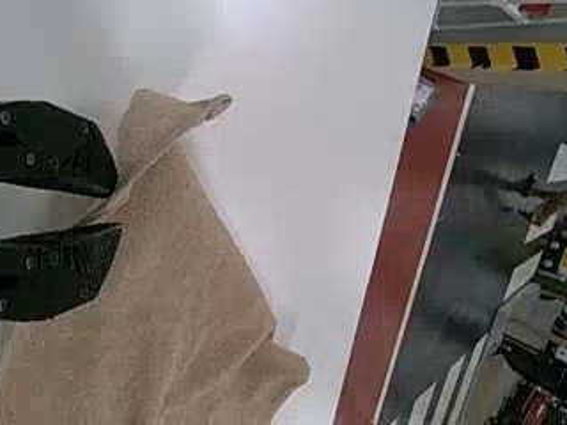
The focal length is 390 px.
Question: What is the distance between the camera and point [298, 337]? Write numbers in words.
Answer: forty-seven centimetres

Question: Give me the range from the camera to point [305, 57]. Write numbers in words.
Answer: thirty-four centimetres

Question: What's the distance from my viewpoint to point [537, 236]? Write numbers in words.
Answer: six hundred sixty-one centimetres

